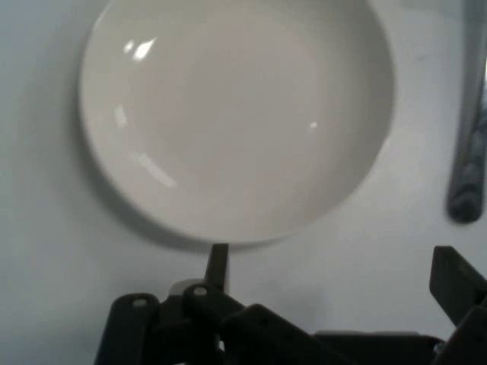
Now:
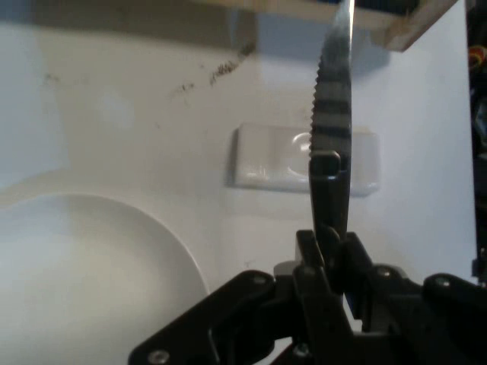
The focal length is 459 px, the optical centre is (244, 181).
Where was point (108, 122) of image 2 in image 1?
out of view
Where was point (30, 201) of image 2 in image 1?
out of view
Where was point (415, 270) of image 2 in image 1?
out of view
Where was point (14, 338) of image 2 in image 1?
[173, 89]
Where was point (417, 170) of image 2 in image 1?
out of view
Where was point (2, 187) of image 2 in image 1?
out of view
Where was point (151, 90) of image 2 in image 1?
out of view
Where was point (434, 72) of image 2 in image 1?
out of view
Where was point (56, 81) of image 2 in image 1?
out of view
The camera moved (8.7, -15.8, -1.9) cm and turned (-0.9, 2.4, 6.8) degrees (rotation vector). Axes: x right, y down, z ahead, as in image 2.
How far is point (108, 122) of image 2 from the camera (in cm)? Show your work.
In image 1: out of view, so can't triangulate
Estimated depth ~ 33.9 cm
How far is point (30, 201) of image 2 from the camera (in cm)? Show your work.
In image 1: out of view, so can't triangulate
Estimated depth ~ 30.0 cm
